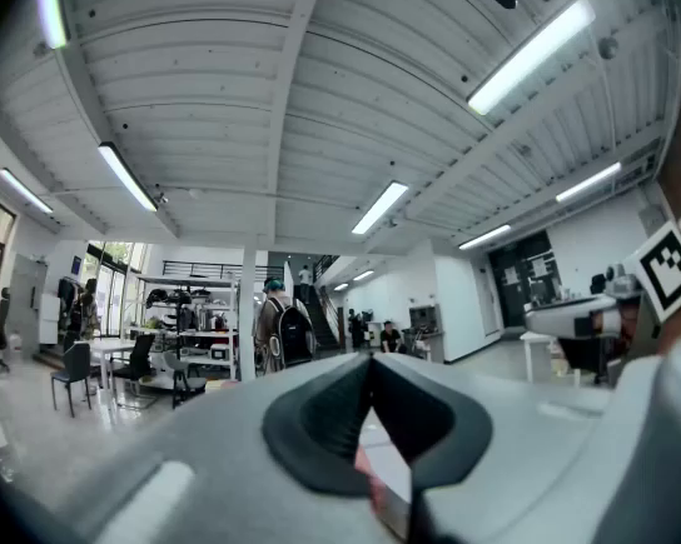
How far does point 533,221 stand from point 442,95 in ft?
12.499

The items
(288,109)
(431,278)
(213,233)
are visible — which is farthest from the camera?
(431,278)

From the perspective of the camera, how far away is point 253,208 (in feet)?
8.898

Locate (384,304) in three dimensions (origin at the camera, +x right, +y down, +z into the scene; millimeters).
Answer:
(1196, 895, 5014)

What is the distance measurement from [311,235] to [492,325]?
16.325ft

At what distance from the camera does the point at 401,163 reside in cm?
194.0

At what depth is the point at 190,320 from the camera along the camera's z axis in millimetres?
2523

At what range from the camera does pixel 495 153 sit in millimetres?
1434

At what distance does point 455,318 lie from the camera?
139.59 inches

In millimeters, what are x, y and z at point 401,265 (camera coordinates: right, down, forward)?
(1526, -151, 4601)

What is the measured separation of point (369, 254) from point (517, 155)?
3.313 m

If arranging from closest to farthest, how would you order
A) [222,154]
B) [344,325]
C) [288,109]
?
[288,109] < [222,154] < [344,325]

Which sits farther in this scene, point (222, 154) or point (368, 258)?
point (368, 258)

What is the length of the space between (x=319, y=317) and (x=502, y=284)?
17.714 feet

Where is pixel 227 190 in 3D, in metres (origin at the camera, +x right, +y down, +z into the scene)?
(-1.520, -1.049, 2.226)

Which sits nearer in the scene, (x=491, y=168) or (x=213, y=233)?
(x=491, y=168)

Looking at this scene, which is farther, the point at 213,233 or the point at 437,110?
the point at 213,233

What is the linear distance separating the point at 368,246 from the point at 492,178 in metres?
2.670

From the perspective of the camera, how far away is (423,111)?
127.4 cm

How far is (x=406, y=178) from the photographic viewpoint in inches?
86.38

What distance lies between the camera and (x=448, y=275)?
378.3 centimetres

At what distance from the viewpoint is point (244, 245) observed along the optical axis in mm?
3437

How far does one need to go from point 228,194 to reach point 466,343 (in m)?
5.118
